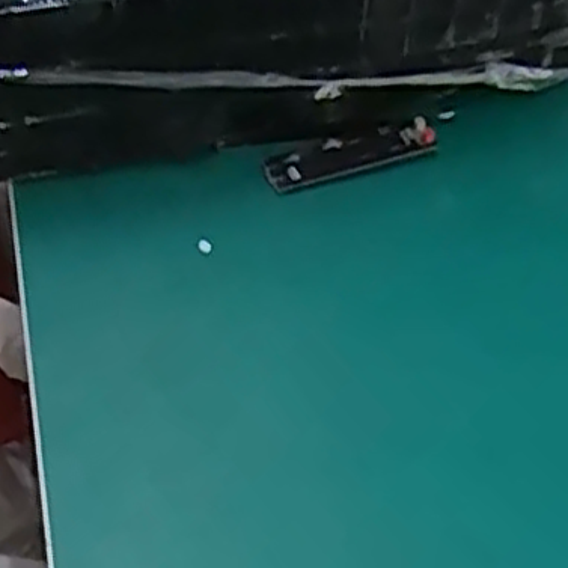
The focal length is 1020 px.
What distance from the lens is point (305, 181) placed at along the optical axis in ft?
1.72

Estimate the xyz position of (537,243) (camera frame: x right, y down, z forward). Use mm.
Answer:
(123, -20, 519)

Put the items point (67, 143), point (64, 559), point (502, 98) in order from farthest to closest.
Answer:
point (502, 98) > point (67, 143) > point (64, 559)

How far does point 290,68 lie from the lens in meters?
0.51

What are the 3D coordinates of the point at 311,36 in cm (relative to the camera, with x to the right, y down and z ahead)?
(1.3, -12.0, 49.9)

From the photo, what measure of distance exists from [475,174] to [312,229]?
9.5 centimetres

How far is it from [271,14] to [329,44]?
0.04 metres

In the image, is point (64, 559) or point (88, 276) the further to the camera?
point (88, 276)

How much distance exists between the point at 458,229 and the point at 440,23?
0.11 m

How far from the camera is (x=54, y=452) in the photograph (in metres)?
0.41

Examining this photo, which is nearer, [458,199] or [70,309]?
[70,309]

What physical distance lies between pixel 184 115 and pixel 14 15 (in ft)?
0.33

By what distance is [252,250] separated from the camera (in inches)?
19.59

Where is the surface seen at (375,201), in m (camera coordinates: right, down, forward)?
(0.046, -0.042, 0.525)

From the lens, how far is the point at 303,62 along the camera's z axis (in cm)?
50.8

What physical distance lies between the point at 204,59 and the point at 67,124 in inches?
2.94

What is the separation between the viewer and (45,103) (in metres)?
0.48

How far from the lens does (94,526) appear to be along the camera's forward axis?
40.1cm

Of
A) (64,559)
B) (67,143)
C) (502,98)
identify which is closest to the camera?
(64,559)

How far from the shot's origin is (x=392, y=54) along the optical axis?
1.738ft

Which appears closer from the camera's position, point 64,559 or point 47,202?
point 64,559

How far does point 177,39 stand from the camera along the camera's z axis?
472 millimetres

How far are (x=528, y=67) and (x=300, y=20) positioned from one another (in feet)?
0.49
